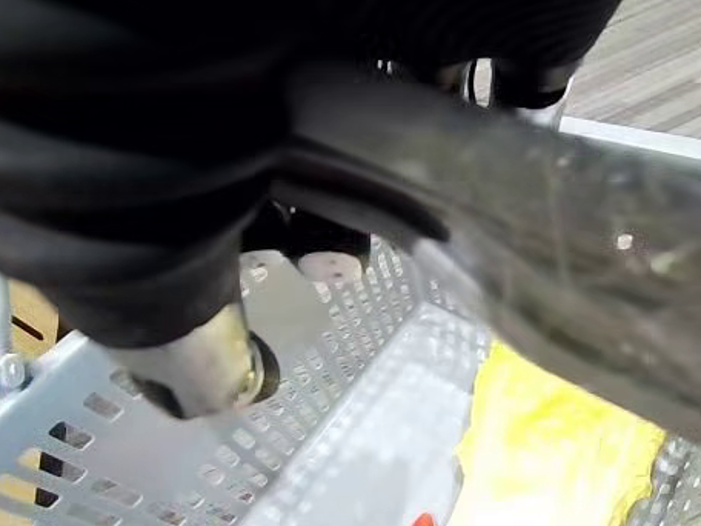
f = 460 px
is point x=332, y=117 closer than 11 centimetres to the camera Yes.
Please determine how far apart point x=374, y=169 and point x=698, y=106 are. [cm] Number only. 101.5
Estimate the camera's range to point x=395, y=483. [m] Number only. 0.299
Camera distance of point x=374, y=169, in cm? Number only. 6.3
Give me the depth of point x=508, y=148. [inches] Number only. 2.3
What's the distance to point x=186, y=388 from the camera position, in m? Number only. 0.084
